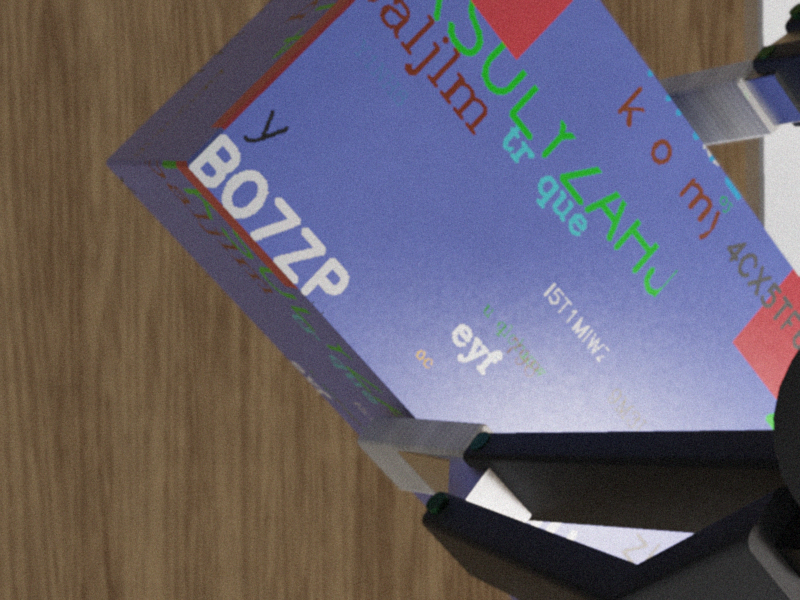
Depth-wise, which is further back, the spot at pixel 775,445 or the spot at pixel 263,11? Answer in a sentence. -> The spot at pixel 263,11 sits farther back.
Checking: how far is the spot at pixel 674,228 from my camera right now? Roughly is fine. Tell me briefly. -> Depth: 34cm.
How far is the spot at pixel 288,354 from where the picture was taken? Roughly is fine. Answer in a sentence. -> The spot at pixel 288,354 sits about 36cm away.
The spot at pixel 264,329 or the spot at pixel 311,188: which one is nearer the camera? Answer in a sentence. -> The nearer one is the spot at pixel 311,188.
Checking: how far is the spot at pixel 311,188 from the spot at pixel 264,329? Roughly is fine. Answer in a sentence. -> It's about 7cm.
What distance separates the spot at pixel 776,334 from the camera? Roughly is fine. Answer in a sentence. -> I'd estimate 35cm.
